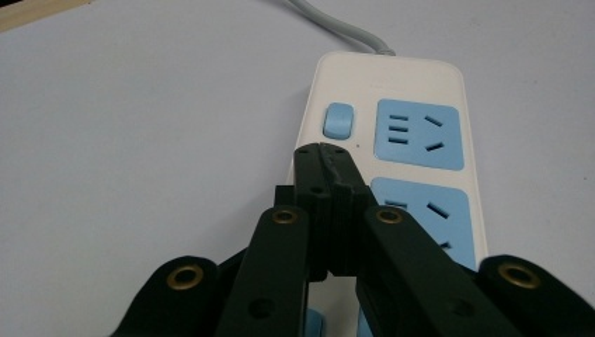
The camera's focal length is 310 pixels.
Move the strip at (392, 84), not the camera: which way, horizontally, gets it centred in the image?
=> left
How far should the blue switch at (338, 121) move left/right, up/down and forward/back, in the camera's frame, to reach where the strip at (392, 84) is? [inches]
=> 1.1 in to the right, 0.8 in up and 0.6 in forward
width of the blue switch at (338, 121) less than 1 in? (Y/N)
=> Y
